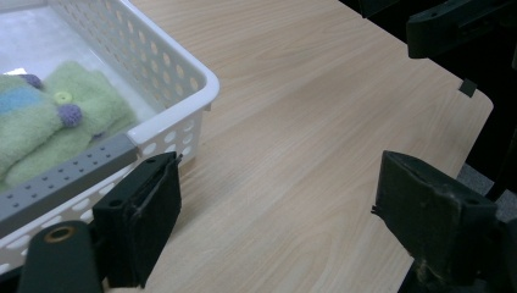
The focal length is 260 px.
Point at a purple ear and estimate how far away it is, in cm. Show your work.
Pixel: (68, 110)
Endpoints: (68, 104), (73, 126)
Size in the image = sqrt((73 - 68)**2 + (126 - 104)**2) = 23 px
Real size ~ 1.5 cm
Depth = focal length * real size / size in the image = 260 * 1.5 / 23 = 17.0 cm
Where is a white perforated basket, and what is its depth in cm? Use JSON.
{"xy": [98, 33], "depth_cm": 24.3}
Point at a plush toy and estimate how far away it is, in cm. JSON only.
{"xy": [95, 112], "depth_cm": 18.5}
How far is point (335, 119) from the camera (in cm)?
29.4
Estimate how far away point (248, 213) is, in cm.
20.3
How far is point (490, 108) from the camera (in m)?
0.389
